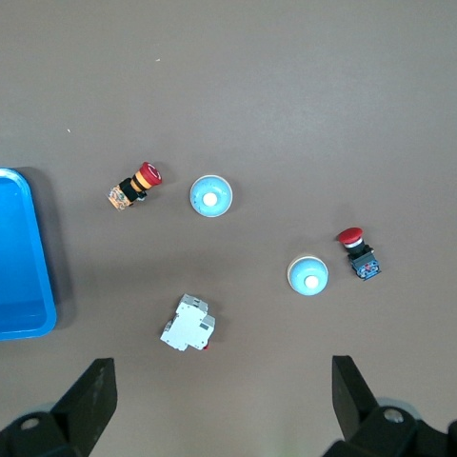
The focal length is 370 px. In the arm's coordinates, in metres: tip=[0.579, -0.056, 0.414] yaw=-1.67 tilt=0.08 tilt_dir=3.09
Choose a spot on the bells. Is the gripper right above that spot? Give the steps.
Bells: pixel (211, 196)
Going straight down, the gripper lands at: (237, 216)
Error right in the image: about -0.036 m
Error up in the image: about 0.036 m
Image right, in the arm's axes = (cos(yaw), sin(yaw)) = (cos(-1.67), sin(-1.67)) = (-0.099, -0.995)
Image up, in the arm's axes = (-sin(yaw), cos(yaw)) = (0.995, -0.099)
Move = error right * image right + error up * image up = -0.036 * (-0.099, -0.995) + 0.036 * (0.995, -0.099) = (0.039, 0.032) m
New position = tip + move = (0.579, -0.056) + (0.039, 0.032) = (0.618, -0.024) m
Length of the move = sqrt(0.039^2 + 0.032^2) = 0.050 m
Lined up (within 0.02 m)? 0.050 >= 0.02, so no
